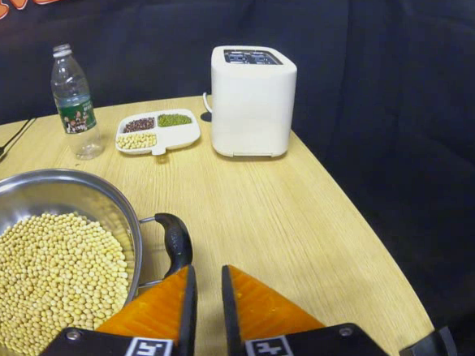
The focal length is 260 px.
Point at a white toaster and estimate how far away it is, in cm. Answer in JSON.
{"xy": [252, 71], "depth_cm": 31.4}
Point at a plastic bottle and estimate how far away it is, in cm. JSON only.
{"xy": [71, 96], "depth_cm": 35.8}
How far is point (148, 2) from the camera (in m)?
0.552
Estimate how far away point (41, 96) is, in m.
0.626
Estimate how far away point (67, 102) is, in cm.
35.9
